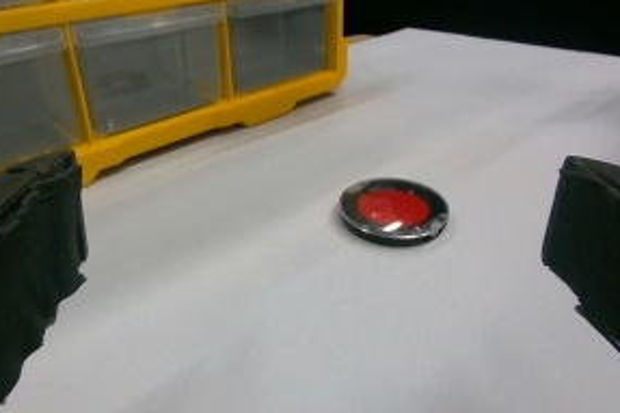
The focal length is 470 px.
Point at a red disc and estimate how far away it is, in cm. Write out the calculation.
Position in the image: (389, 206)
Edges: (357, 203), (428, 209)
Size in the image = √((428 - 357)² + (209 - 203)²) = 71 px
Real size ≈ 4.0 cm
Distance = focal length · real size / size in the image = 470 · 4.0 / 71 = 26.5 cm
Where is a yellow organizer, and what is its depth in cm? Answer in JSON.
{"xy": [48, 18], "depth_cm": 28.4}
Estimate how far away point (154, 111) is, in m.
0.358
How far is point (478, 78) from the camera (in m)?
0.498
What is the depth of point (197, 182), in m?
0.324
